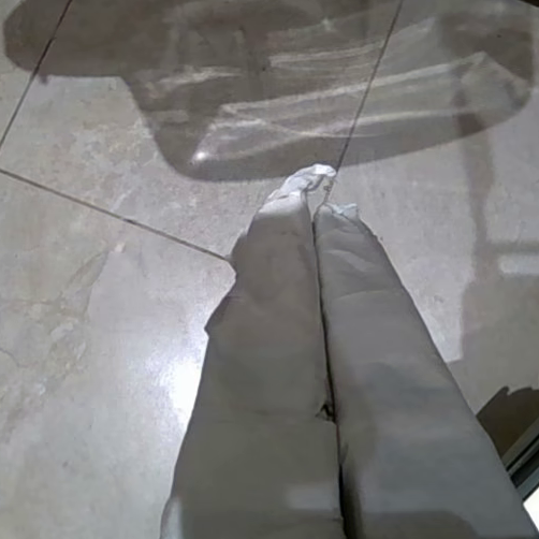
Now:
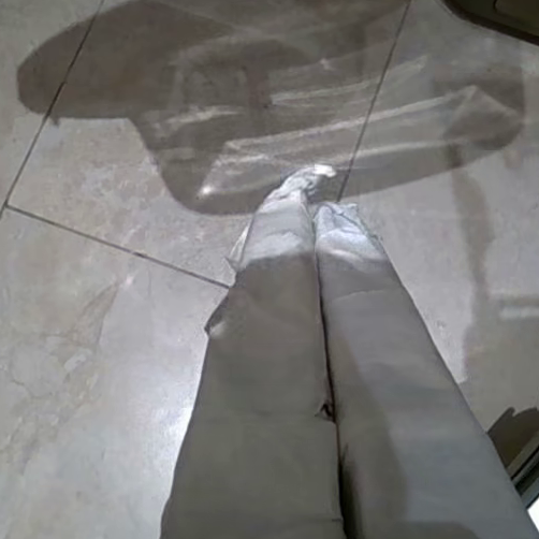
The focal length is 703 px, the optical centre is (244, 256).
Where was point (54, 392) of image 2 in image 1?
[40, 361]
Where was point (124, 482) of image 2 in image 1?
[111, 453]
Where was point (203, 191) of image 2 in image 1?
[197, 156]
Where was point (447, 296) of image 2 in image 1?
[445, 272]
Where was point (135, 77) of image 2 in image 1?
[128, 34]
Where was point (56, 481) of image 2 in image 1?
[42, 451]
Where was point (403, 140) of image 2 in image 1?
[406, 107]
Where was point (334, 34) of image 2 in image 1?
out of view
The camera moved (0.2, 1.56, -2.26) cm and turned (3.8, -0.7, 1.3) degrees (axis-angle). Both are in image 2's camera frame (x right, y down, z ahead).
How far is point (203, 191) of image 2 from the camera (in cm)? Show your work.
Same point in image 1: (197, 156)
Lens distortion: small
With the camera's turn undone = (197, 156) rotated by (-3.8, 0.7, -1.3) degrees = (204, 204)
Shift in y = 204 - 191 = 13 px
Pixels from centre = 204 - 256 = -52 px
Depth = (focal length * move down - pixels from centre * move ahead) / shift = (703 * 1.56 - (-52) * (-2.26)) / 13 = (1096.68 - 117.52) / 13 = 979.16 / 13 = 75.3 cm
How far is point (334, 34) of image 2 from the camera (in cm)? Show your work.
Same point in image 1: out of view, so can't triangulate
Depth ≈ 80.0 cm
